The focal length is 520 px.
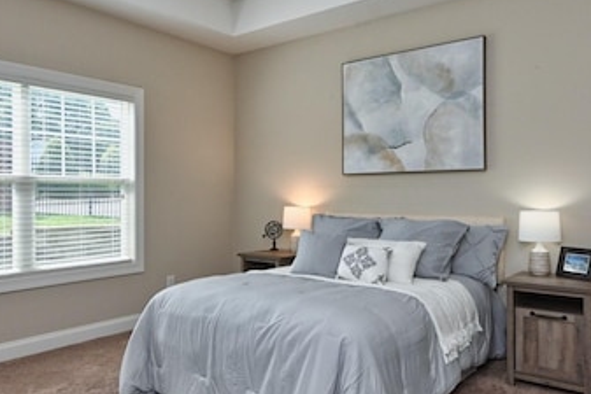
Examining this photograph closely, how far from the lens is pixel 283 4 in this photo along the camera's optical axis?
4553 mm

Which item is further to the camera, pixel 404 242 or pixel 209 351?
pixel 404 242

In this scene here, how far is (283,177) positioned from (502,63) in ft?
7.41

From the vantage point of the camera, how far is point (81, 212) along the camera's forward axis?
14.0ft

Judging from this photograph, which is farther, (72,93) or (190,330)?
(72,93)

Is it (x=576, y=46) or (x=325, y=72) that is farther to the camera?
(x=325, y=72)

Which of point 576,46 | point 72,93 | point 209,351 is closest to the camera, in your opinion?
point 209,351

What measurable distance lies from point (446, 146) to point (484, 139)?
0.30m

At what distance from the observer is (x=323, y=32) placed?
483 cm

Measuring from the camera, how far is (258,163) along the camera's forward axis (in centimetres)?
536

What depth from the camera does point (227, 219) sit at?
5.52 m

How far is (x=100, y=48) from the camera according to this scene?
435cm

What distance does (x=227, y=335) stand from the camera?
2556mm

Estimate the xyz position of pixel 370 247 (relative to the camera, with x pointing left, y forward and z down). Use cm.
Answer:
(-50, 345, 34)

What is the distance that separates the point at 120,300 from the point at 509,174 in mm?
3357

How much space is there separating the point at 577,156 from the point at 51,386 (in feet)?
12.2

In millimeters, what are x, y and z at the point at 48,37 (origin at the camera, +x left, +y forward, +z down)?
(1904, 4009, -1224)

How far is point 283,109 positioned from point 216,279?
2.42 meters

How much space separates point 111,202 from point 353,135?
2.20 m

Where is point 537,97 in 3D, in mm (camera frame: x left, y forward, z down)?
(-1706, 3659, -702)

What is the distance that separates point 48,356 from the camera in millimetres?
3801

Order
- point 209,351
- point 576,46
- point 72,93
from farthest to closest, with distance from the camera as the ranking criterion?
point 72,93
point 576,46
point 209,351

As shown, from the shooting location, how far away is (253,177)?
5407 millimetres
